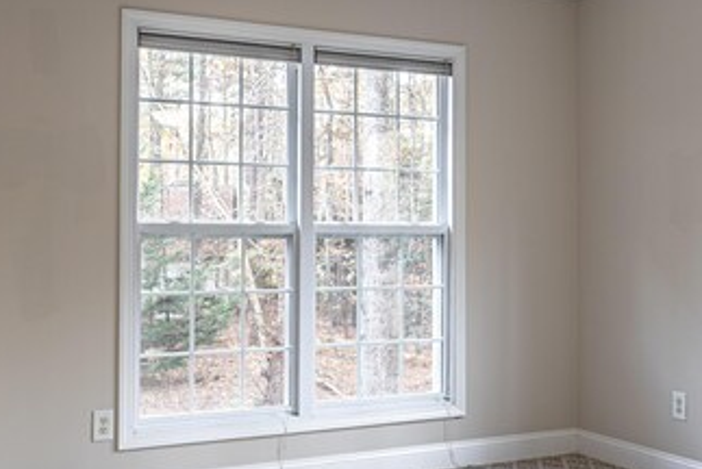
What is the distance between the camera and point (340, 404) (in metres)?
4.60

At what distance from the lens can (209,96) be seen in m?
4.33

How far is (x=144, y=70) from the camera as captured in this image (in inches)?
165

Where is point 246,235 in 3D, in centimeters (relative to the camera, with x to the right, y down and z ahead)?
(-49, 0, 438)

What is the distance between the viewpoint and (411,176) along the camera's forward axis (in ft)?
15.8

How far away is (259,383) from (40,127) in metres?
1.55

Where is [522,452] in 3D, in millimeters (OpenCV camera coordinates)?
(932, 1182, 4952)

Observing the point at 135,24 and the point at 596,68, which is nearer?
the point at 135,24

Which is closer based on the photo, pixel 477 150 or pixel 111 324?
pixel 111 324

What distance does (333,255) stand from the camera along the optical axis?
182 inches

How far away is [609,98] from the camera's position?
4.90 meters

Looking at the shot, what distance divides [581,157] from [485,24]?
93 centimetres

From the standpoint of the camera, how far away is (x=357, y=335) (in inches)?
184

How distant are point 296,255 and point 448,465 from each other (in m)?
1.37

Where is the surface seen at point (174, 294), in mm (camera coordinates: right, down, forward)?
(-805, 273, 4251)

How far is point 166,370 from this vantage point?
4246 mm

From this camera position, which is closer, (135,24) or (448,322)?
(135,24)

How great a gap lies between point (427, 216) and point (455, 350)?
73cm

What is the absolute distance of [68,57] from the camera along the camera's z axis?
13.1 ft

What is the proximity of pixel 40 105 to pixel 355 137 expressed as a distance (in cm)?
153

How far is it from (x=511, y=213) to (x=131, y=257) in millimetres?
2059
